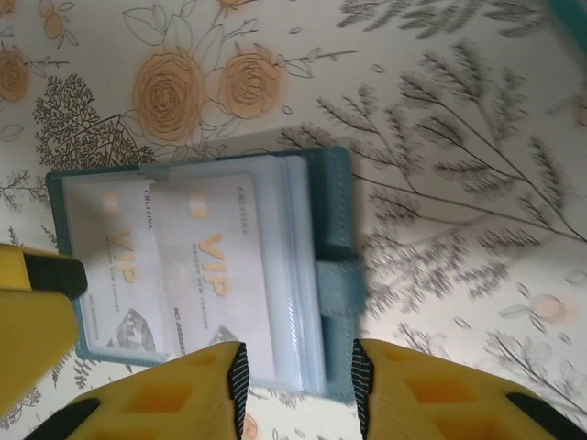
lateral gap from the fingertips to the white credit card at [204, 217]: 0.039 meters to the left
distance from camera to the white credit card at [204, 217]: 0.149 meters
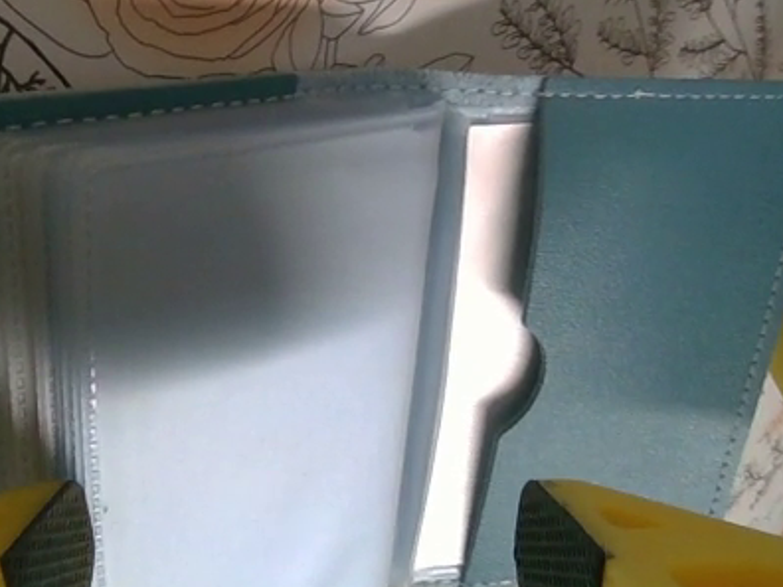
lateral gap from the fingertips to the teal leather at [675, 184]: 0.061 meters to the right
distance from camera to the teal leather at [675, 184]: 0.124 meters
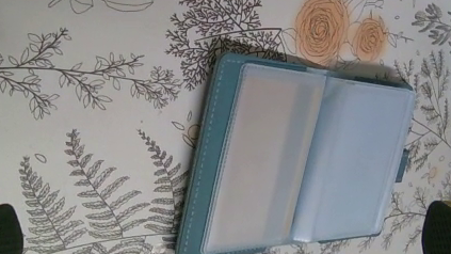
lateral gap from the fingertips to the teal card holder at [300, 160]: 0.045 meters to the right
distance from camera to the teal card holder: 0.222 meters
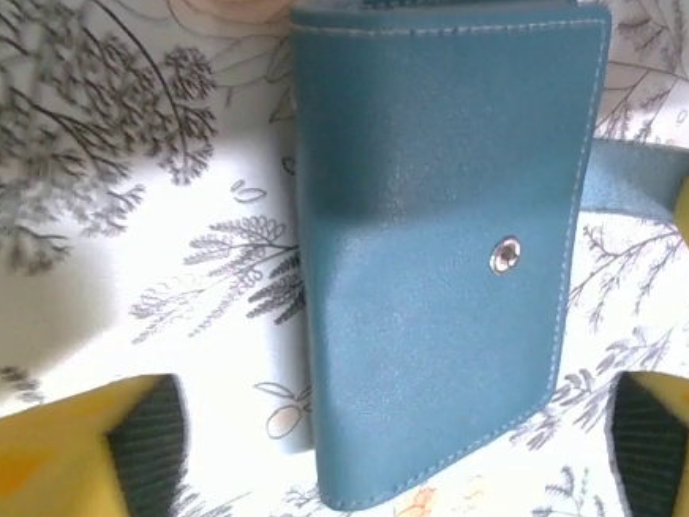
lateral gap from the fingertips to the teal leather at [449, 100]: 0.009 meters to the right
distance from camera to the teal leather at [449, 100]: 0.110 meters
